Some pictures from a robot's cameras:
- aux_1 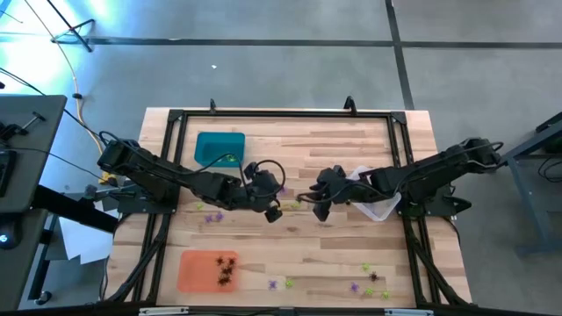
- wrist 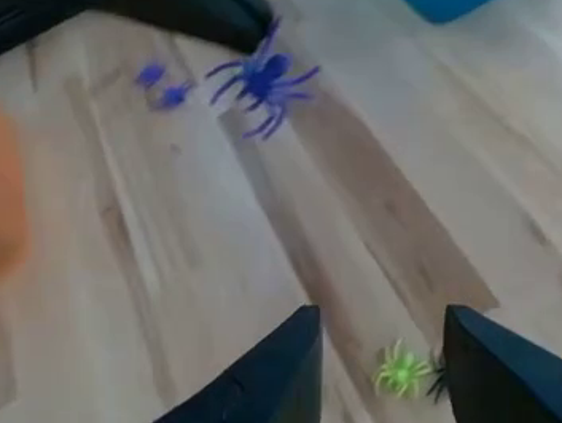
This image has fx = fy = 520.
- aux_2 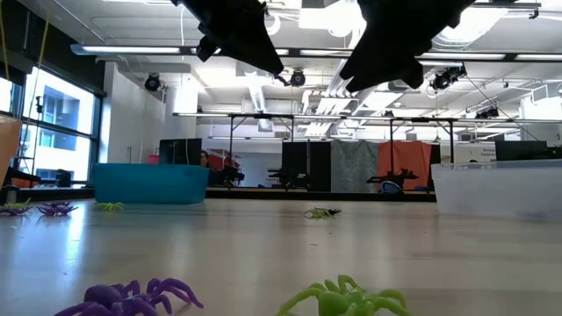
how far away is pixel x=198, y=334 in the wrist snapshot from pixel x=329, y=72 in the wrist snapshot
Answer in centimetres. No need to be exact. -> 21
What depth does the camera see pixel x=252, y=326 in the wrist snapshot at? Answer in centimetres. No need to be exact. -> 30
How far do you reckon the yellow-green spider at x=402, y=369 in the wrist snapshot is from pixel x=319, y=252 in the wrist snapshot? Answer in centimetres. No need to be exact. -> 9
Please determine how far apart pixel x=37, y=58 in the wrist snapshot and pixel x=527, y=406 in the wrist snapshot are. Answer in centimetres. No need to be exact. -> 55
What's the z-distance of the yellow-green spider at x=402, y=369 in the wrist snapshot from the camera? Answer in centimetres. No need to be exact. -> 26
